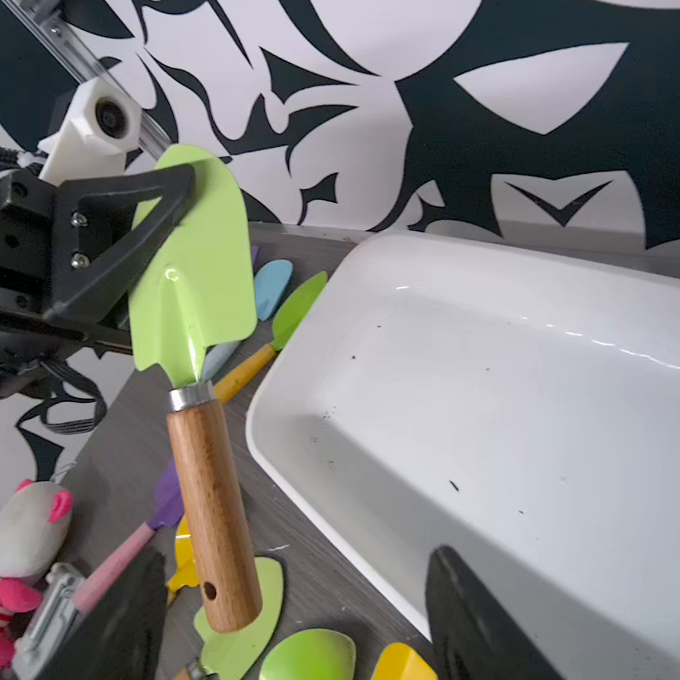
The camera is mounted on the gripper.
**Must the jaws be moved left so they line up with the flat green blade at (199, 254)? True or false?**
True

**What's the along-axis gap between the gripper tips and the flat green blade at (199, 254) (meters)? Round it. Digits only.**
0.11

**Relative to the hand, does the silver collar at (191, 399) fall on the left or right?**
left

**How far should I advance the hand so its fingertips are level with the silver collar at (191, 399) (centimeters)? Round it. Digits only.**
8

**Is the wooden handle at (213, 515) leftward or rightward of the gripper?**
left

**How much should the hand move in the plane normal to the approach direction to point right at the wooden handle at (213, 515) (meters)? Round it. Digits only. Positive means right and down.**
(-0.03, 0.05)

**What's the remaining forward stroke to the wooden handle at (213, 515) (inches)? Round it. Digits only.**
2

